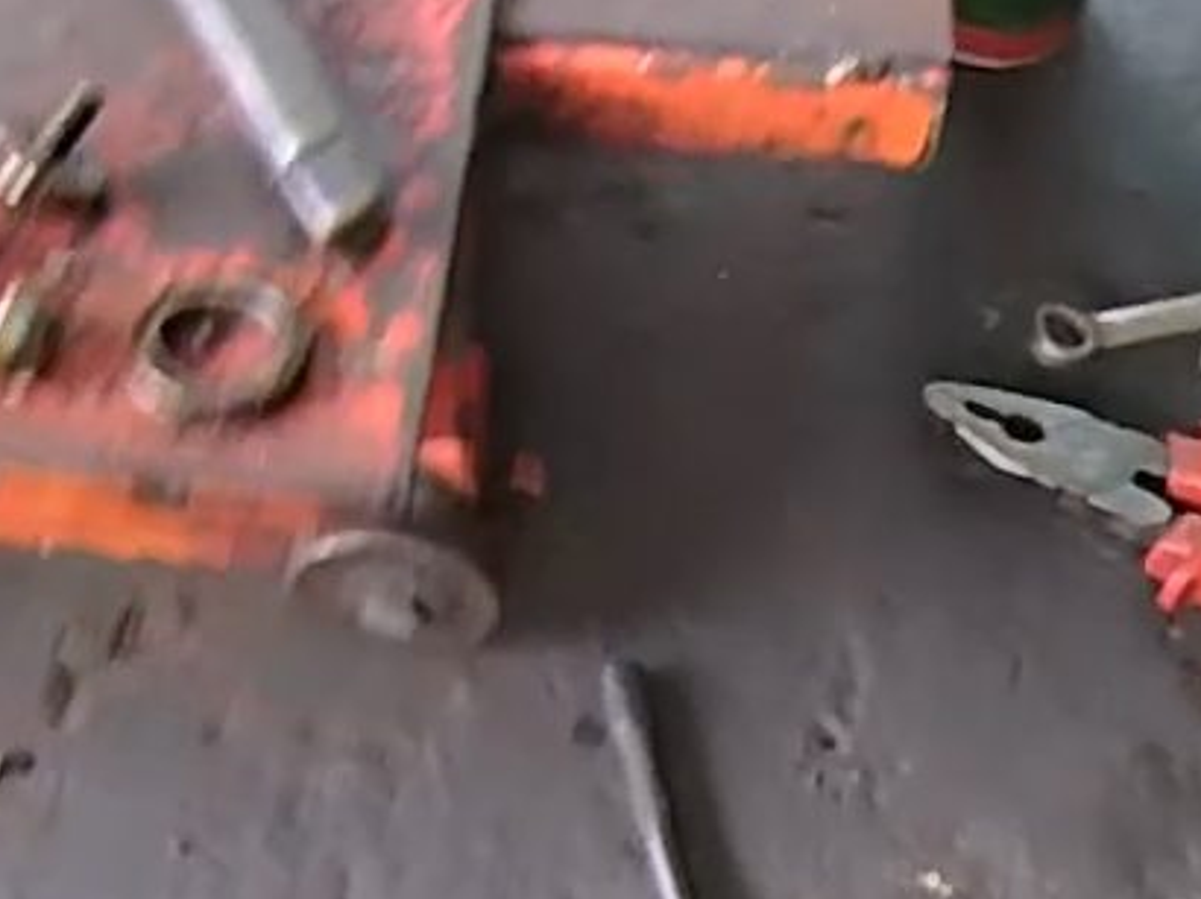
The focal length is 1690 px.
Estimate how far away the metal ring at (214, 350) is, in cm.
26.6
